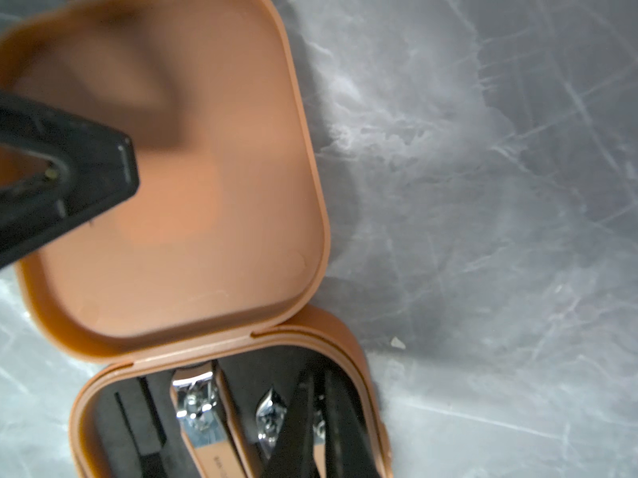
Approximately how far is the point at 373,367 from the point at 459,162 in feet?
0.263

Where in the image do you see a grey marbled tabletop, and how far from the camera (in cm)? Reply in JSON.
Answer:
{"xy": [497, 207], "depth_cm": 10.0}

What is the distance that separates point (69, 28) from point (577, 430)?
0.770 ft

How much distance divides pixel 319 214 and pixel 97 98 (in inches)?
3.19

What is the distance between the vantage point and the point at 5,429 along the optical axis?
11.2 centimetres

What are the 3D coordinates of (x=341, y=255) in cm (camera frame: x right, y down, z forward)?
(0.8, 0.6, 10.2)

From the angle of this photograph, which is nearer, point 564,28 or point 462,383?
point 564,28

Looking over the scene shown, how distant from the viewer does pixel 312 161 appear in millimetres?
89

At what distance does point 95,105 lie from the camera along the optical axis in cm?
8.4

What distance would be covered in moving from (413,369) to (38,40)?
0.169m

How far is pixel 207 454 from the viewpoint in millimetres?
98

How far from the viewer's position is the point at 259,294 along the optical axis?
0.097 meters

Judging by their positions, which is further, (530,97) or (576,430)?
(576,430)

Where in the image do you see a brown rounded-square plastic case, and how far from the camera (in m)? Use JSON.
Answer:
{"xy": [315, 331], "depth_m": 0.093}

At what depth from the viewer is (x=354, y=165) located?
0.095 m

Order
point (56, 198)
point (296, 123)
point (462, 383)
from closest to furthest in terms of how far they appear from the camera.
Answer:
point (56, 198) < point (296, 123) < point (462, 383)

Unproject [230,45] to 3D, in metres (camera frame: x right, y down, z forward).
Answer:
(-0.029, -0.058, 0.084)

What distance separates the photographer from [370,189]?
0.097 m

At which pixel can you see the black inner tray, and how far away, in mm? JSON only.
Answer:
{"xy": [132, 413], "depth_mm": 98}

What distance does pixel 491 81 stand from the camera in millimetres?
92
